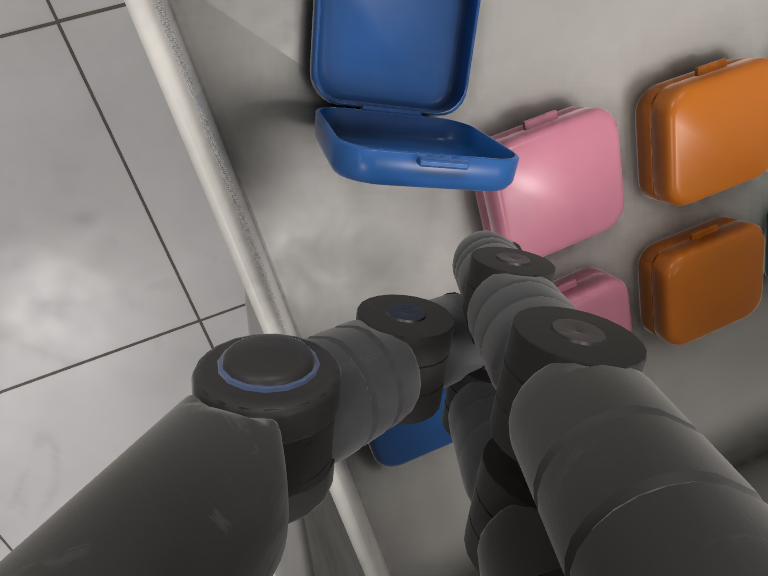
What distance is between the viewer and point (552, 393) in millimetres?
78

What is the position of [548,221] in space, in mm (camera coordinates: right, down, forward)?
(90, -36, 280)

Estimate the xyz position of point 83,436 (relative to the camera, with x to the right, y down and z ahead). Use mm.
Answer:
(-493, 244, 842)

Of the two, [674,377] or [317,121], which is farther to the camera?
[674,377]

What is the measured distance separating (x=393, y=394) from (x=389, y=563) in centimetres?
32.9

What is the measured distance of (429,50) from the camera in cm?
25.7

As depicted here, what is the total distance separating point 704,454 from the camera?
2.44 inches

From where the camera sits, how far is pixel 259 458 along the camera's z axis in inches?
2.96

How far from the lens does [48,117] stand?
674 mm

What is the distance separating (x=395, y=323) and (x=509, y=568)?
5.5 cm

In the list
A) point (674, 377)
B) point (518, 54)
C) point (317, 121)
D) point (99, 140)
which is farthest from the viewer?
point (99, 140)

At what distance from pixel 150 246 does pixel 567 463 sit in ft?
2.616

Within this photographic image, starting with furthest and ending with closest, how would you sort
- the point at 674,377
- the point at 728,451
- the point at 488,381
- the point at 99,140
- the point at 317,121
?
the point at 99,140
the point at 728,451
the point at 674,377
the point at 317,121
the point at 488,381

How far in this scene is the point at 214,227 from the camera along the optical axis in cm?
78.3

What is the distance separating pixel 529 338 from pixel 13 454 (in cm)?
99.1

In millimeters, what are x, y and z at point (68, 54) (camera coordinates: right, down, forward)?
(-404, -299, 656)

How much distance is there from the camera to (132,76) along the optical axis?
0.684 meters

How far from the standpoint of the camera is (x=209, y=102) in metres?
0.239

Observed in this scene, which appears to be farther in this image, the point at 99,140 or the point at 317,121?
the point at 99,140

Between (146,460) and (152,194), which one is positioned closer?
(146,460)

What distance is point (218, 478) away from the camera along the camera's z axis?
0.226 feet

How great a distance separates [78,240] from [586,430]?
32.23 inches
